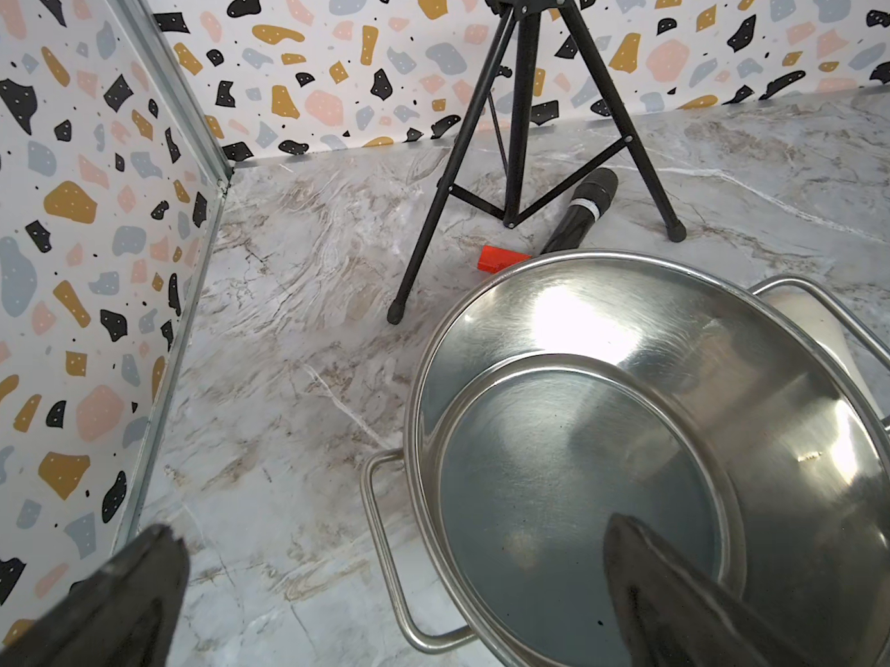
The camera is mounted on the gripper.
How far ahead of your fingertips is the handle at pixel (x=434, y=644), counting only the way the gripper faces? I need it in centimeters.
around 5.6 centimeters
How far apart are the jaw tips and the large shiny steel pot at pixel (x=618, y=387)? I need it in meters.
around 0.401 meters
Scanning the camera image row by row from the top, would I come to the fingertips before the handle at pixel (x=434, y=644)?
yes
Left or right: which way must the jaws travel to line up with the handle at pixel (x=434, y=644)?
right
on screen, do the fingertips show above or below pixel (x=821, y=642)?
above
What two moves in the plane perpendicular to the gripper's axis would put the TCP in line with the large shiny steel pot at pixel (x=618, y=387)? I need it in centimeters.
22.1 centimeters to the right and 18.0 centimeters down
